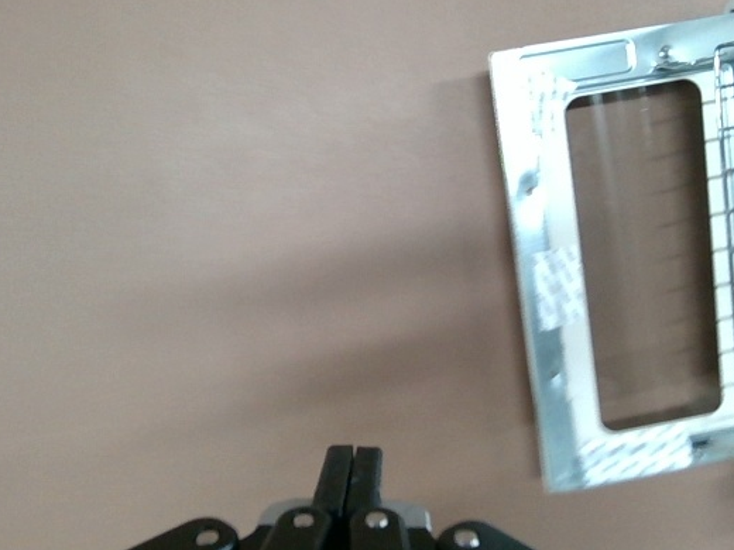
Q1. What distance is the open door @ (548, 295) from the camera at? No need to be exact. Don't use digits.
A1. thirty-four centimetres

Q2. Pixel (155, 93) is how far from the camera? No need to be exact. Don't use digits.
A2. thirty-five centimetres

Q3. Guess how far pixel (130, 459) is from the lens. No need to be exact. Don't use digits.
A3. thirty-eight centimetres

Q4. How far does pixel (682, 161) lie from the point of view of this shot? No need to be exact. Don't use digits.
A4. thirty-seven centimetres

